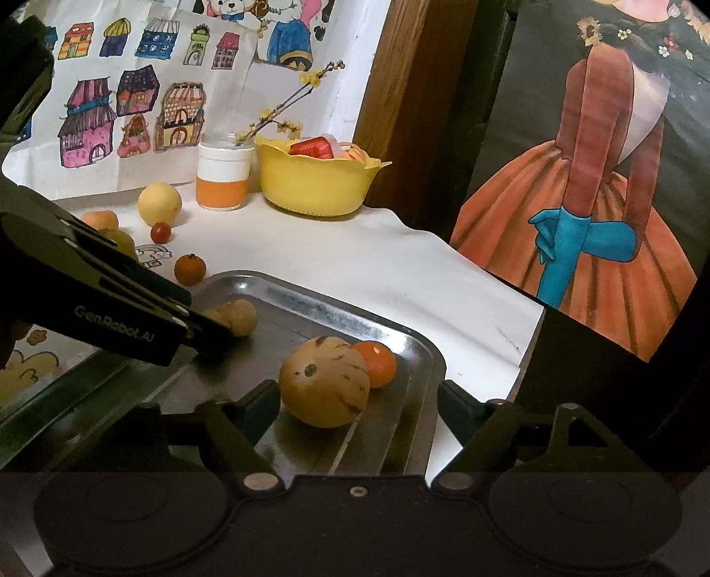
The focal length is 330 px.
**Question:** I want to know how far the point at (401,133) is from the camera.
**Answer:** approximately 565 millimeters

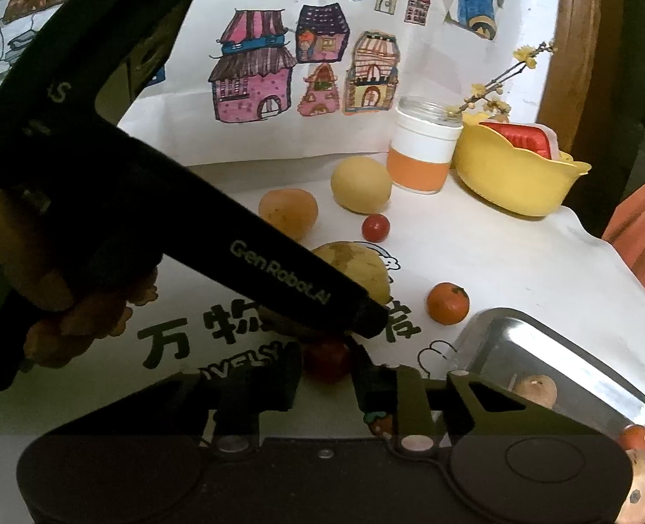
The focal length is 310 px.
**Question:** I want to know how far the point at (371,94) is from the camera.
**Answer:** approximately 323 millimeters

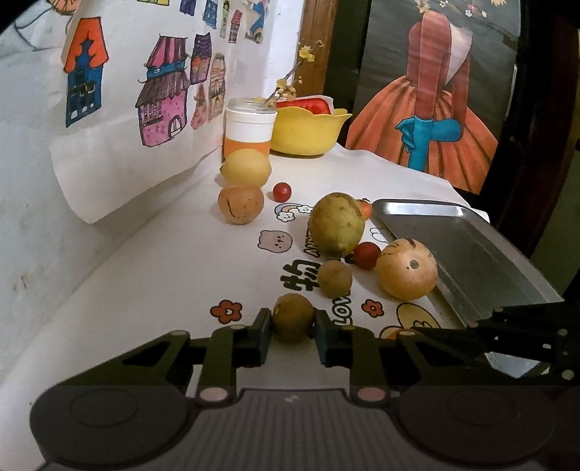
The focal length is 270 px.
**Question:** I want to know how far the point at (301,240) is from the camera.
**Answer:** approximately 266 millimeters

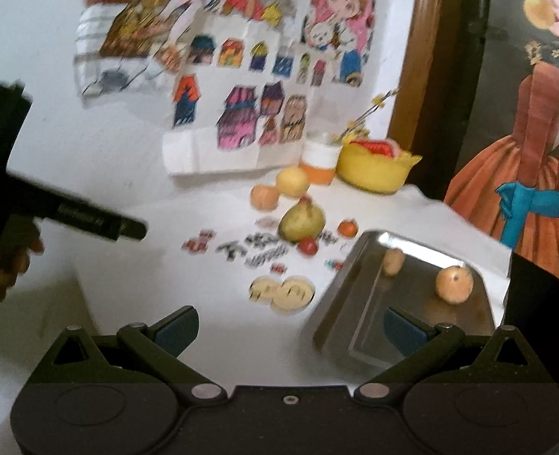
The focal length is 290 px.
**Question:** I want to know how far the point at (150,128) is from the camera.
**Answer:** approximately 373 millimeters

